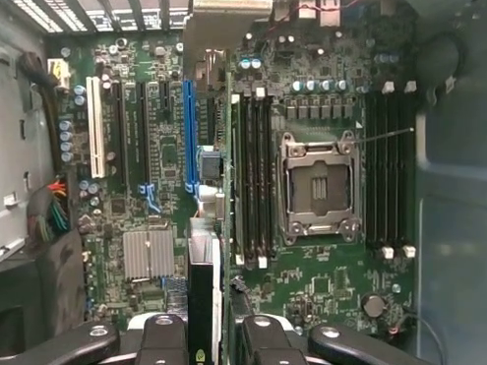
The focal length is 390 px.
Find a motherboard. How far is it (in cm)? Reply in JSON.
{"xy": [321, 106], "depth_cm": 34.6}
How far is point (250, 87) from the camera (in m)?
0.34
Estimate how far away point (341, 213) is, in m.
0.35
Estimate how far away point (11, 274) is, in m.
0.22
